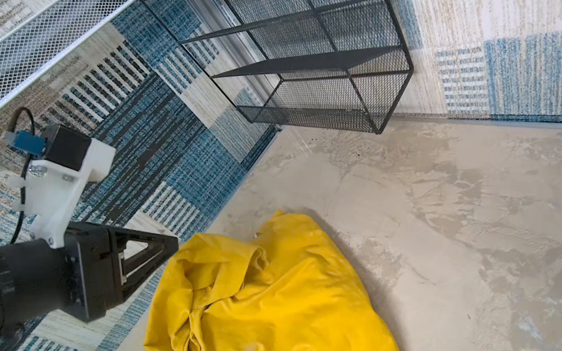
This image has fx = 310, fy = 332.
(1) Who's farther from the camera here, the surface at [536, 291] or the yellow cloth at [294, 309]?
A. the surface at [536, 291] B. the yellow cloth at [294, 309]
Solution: B
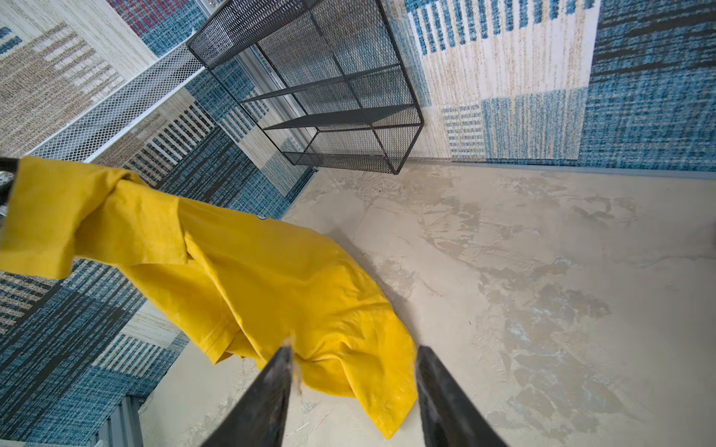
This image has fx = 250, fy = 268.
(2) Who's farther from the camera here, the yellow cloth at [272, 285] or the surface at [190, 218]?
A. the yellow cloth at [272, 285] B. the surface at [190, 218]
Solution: A
